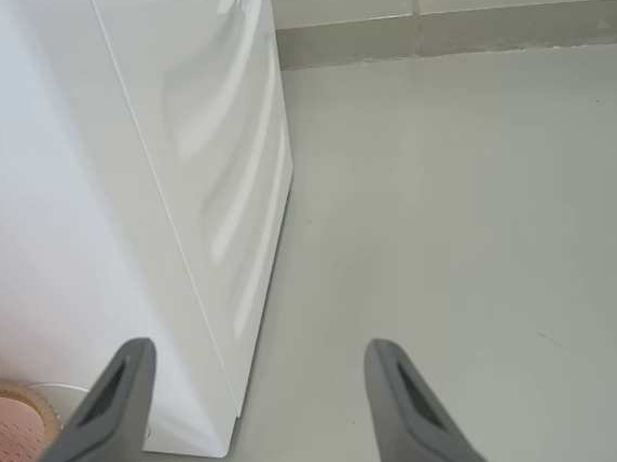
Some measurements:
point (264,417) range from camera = 50.0 centimeters.
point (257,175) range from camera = 56.6 centimeters.
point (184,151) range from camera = 35.6 centimeters.
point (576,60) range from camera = 97.2 centimeters.
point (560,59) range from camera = 98.4 centimeters.
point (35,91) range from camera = 21.5 centimeters.
